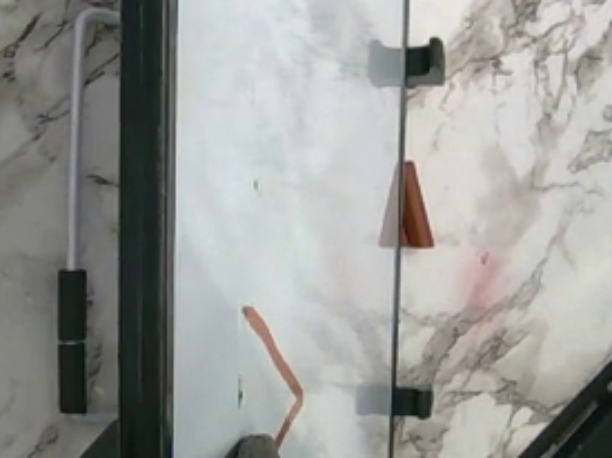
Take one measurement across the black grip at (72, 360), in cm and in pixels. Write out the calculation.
True span ≈ 5.3 cm
Endpoints: (72, 270), (72, 412)
Apparent span = 412 − 270 = 142 px
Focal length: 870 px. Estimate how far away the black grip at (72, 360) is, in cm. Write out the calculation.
Depth = focal length × true span / apparent span = 870 × 5.3 / 142 = 32.5 cm
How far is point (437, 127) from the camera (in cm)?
41.8
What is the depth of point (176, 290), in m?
0.106
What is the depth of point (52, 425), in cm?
32.9
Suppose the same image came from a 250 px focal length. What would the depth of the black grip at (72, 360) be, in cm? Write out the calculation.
Depth = focal length × true span / apparent span = 250 × 5.3 / 142 = 9.3 cm
